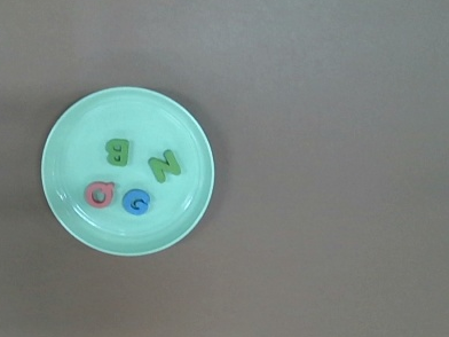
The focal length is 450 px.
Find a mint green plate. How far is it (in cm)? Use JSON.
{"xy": [142, 118], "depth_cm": 51.1}
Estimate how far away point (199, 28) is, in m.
0.49
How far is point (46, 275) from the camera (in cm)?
57.4
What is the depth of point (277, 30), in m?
0.49
